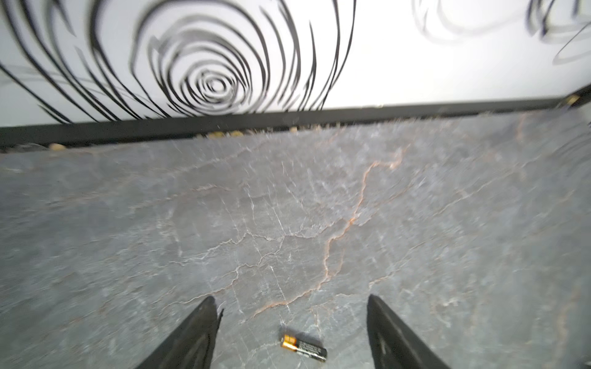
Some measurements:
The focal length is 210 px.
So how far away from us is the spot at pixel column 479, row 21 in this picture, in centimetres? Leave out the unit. 23.6
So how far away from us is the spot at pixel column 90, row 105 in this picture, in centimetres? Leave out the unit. 21.1
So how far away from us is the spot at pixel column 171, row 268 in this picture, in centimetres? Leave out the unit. 18.6
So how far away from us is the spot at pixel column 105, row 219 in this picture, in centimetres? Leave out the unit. 18.6
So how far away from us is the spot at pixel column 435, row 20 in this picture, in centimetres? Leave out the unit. 22.3
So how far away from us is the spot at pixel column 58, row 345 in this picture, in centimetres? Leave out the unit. 15.6
